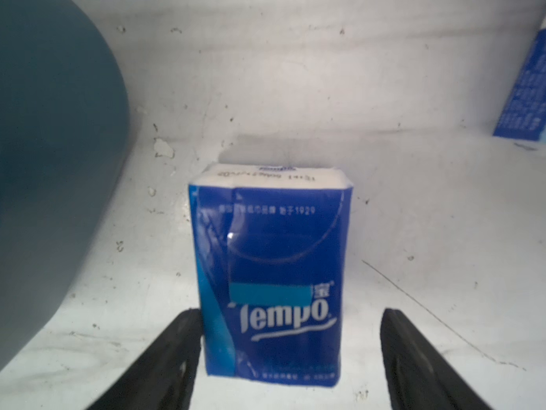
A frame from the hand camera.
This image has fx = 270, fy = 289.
The gripper tips — how far from the blue tissue pack at (272, 272), in mm? Digits only.
Answer: 26
